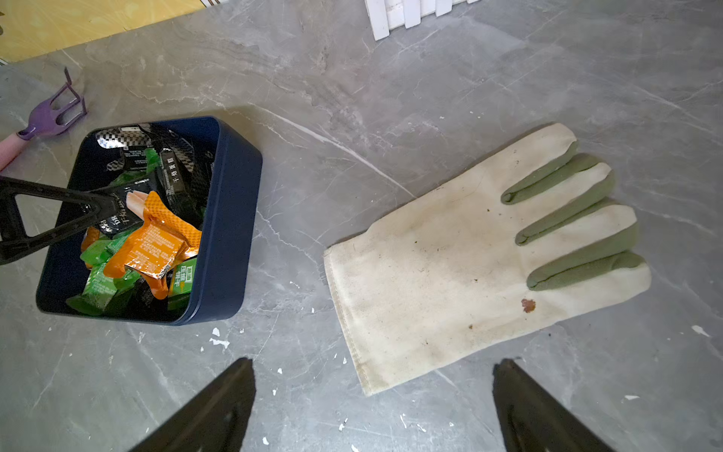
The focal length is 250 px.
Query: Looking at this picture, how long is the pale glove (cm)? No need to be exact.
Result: 25cm
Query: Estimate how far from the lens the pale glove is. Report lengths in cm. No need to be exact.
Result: 22cm
